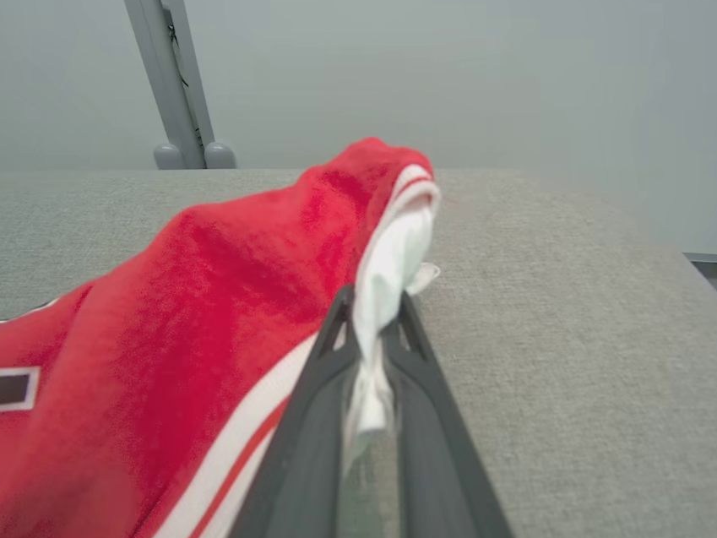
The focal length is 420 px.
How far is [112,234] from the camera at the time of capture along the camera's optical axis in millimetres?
249

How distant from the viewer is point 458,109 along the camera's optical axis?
21.37 inches

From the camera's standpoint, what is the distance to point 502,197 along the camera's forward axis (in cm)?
29.8

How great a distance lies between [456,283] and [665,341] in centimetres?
11.0

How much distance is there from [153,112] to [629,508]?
620mm

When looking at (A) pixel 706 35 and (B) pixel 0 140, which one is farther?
(B) pixel 0 140

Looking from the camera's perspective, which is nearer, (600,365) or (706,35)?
(600,365)

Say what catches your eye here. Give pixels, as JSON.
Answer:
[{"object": "white hem", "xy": [390, 263]}]

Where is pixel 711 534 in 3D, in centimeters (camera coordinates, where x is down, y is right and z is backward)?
(9.8, 13.0, -13.8)

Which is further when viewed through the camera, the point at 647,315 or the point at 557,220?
the point at 557,220

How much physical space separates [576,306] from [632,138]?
0.487m

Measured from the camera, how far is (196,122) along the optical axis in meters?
0.577

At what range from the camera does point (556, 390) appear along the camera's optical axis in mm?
178

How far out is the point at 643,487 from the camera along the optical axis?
5.87 inches

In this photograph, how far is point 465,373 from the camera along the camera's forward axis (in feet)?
0.598

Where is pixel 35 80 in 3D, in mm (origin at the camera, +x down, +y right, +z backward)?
(-234, -400, -515)

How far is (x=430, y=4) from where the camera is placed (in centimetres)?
46.0

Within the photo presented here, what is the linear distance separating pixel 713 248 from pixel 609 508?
0.787 meters
